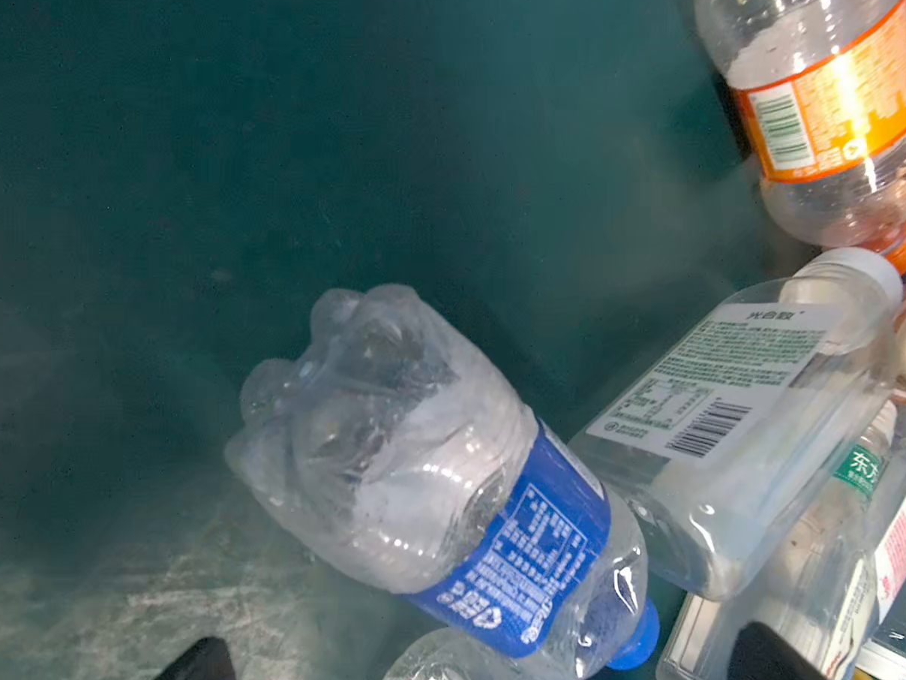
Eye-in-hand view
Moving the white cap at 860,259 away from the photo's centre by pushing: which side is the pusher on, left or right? Left
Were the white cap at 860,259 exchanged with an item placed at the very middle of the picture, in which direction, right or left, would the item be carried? Right
